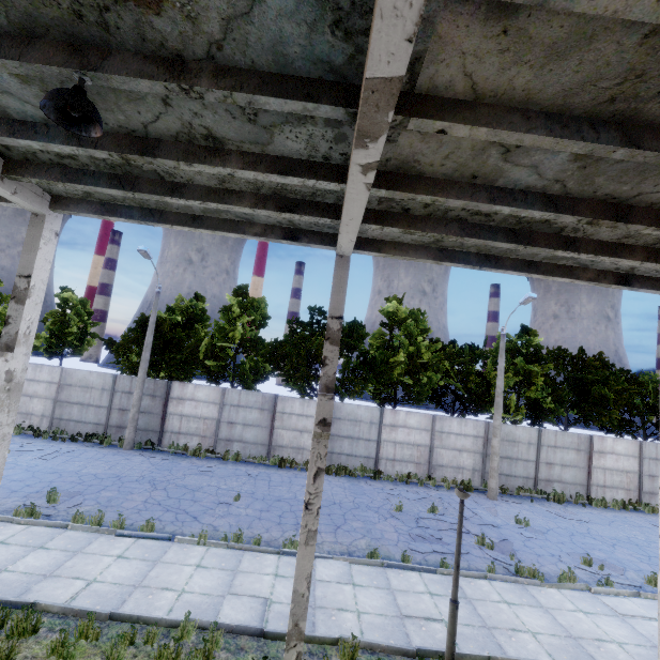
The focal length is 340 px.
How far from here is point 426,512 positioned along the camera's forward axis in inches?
568

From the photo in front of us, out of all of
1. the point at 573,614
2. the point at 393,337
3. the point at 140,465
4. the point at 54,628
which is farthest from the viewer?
the point at 393,337

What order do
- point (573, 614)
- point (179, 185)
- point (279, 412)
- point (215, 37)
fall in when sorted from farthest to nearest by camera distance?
1. point (279, 412)
2. point (573, 614)
3. point (179, 185)
4. point (215, 37)

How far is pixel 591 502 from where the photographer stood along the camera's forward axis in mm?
18703

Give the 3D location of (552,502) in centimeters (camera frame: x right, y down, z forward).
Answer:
(1195, 927, 1841)

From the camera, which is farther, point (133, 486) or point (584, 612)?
point (133, 486)

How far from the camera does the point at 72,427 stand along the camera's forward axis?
61.5ft

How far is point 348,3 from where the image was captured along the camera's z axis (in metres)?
2.91

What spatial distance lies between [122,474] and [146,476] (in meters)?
0.95

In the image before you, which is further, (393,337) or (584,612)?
(393,337)

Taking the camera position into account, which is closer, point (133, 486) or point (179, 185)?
point (179, 185)

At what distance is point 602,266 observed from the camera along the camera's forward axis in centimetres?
686

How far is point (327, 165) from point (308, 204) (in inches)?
40.8

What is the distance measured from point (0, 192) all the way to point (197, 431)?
15.5 m

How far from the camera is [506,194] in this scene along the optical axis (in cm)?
490

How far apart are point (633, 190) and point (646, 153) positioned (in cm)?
122

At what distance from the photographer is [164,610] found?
23.0 feet

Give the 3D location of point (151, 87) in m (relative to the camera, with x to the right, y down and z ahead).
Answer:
(-1.88, -2.56, 3.62)

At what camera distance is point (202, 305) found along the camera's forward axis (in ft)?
115

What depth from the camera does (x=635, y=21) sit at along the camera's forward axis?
2.79 meters

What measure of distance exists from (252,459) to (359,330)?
34.3ft

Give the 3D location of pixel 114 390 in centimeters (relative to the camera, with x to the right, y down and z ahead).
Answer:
(-1200, 342, 1899)

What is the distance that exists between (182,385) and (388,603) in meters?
15.2
